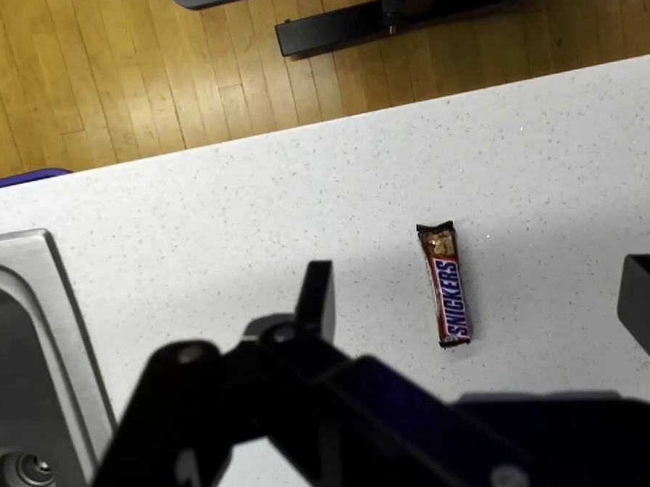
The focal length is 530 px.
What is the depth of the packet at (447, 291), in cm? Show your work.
True size ~ 11.4 cm
Opposite edges: (435, 225), (458, 344)
Size in pixels = sqrt((458 - 435)**2 + (344 - 225)**2) = 121 px
Distance from the camera = focal length * true size / size in pixels = 530 * 11.4 / 121 = 49.9 cm
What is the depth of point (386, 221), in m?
0.491
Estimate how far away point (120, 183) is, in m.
0.483
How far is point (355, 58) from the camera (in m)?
1.292
